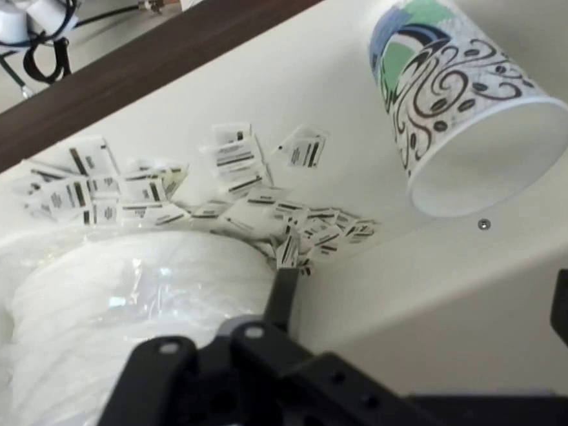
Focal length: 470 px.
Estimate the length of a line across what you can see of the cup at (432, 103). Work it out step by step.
Actual size: about 12.2 cm
Opposite edges: (369, 47), (526, 186)
Size in the image = sqrt((526 - 369)^2 + (186 - 47)^2) = 210 px
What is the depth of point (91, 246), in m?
0.357
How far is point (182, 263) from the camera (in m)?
0.358
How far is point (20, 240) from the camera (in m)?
0.346
